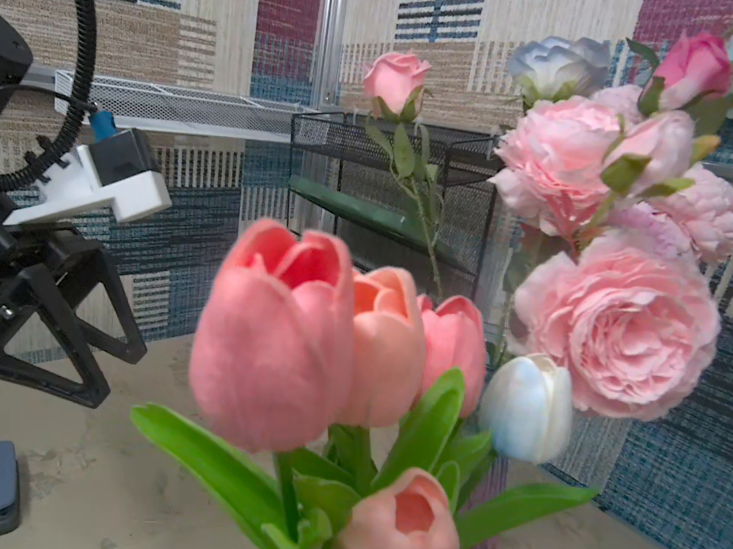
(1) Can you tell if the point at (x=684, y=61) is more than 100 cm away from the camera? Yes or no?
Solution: no
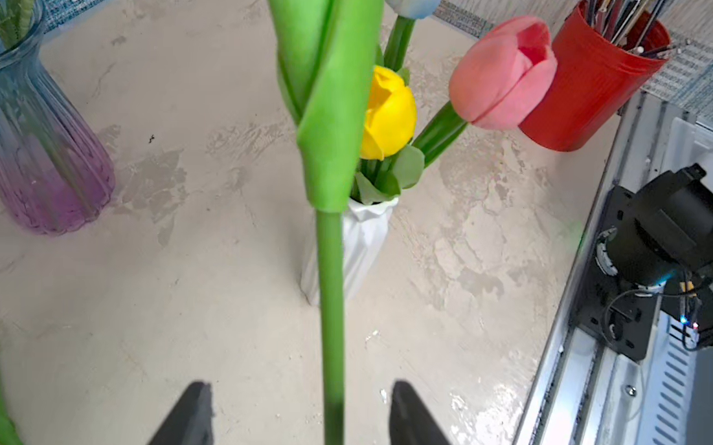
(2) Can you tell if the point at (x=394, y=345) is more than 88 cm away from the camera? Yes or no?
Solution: no
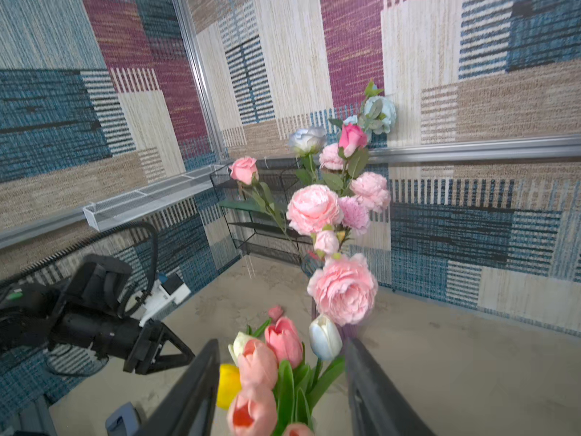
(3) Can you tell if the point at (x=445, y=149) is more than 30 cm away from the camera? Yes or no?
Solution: yes
